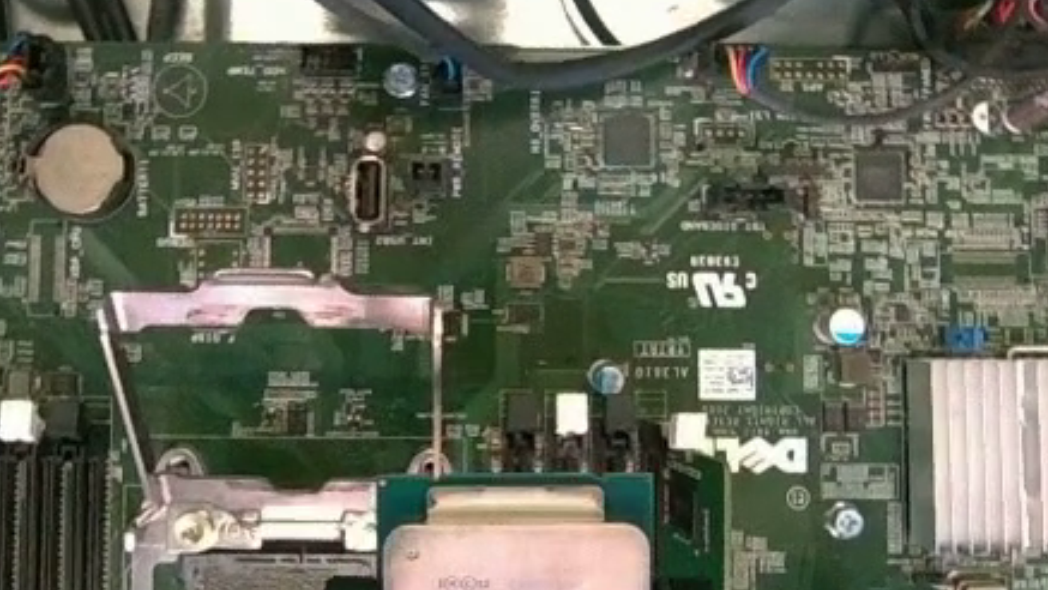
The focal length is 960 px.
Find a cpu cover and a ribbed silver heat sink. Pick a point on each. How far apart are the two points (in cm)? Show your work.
Cpu cover: pixel (272, 296), depth ≈ 21.4 cm
Ribbed silver heat sink: pixel (1018, 456), depth ≈ 20.4 cm
Gap across the image ≈ 16.7 cm
Depth gap = 21.4 − 20.4 = 1.0 cm
Straight-line distance = √(gap across the image² + depth gap²) = √(16.7² + 1.0²) = 16.7 cm
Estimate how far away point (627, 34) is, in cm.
23.2
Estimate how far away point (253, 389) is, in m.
0.212
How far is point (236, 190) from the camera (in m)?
0.215
